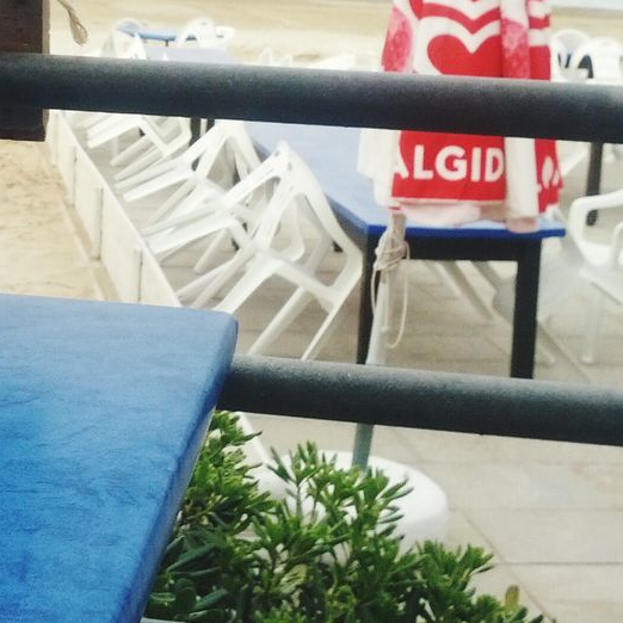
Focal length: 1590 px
Between the blue table at (421, 239) and the white plastic chair at (301, 265), the distance is 2.2 ft.
